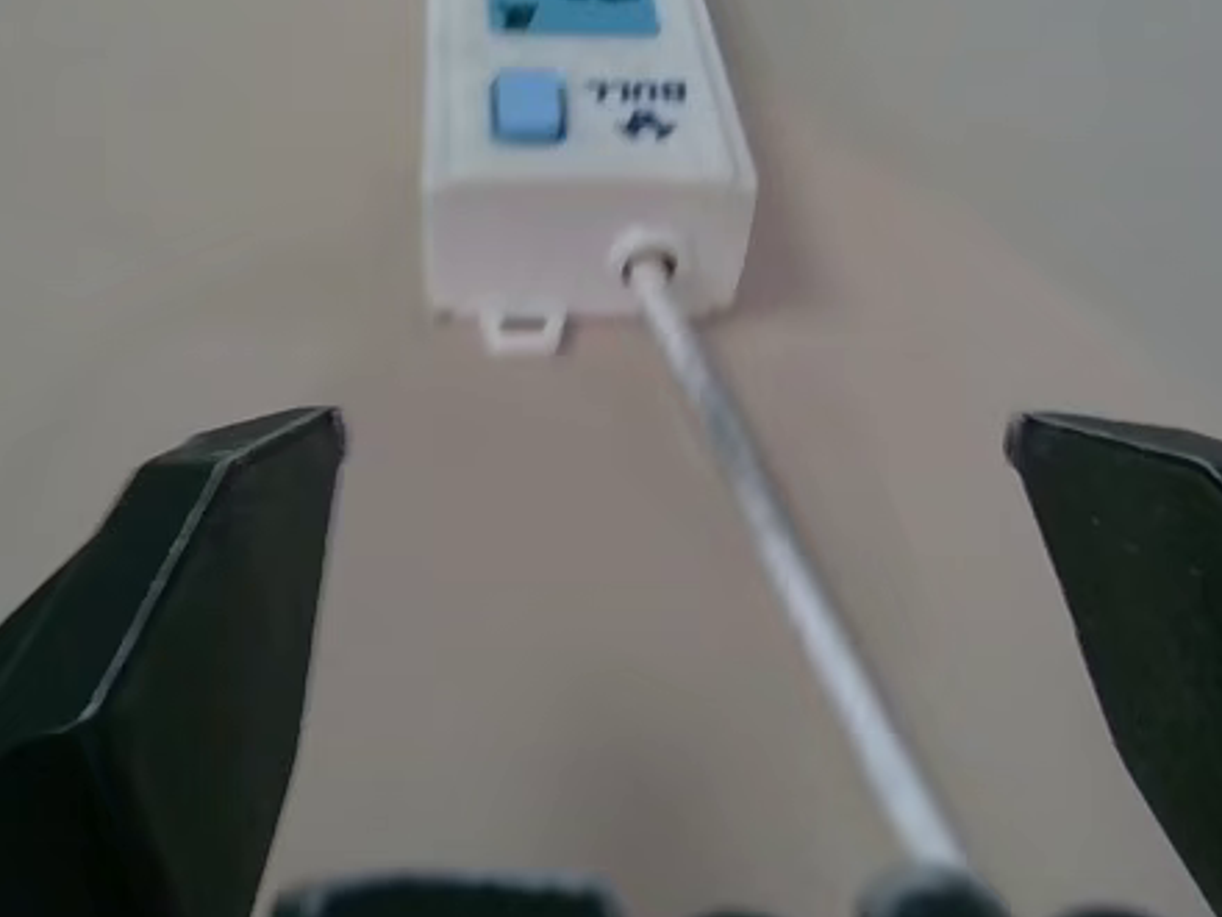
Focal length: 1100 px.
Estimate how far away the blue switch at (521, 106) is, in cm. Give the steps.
Real size ≈ 1.3 cm
Edges: (492, 106), (565, 106)
Size in the image = 565 - 492 = 73 px
Distance = focal length × real size / size in the image = 1100 × 1.3 / 73 = 19.6 cm
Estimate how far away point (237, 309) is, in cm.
21.8
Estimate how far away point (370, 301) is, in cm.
22.2
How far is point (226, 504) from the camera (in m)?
0.074
